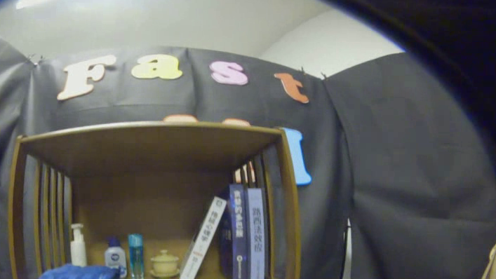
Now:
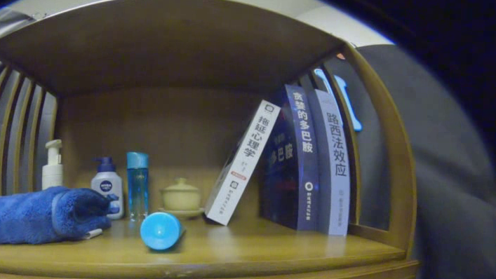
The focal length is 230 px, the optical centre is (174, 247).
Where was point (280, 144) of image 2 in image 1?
[226, 227]
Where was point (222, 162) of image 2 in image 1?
[191, 236]
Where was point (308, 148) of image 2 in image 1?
[240, 234]
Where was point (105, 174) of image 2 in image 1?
[114, 248]
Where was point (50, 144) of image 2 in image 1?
[75, 226]
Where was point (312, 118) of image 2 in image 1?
[245, 211]
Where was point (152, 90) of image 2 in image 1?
[141, 177]
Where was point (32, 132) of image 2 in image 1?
[59, 211]
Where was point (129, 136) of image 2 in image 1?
[126, 212]
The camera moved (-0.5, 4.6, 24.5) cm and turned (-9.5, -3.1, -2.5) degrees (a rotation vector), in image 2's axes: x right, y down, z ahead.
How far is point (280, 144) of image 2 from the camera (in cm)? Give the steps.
Match in image 1: (226, 227)
Lens distortion: too large to triangulate
Estimated depth ≈ 31.2 cm
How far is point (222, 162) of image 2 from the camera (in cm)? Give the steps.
Match in image 1: (191, 236)
Lens distortion: too large to triangulate
Estimated depth ≈ 46.1 cm
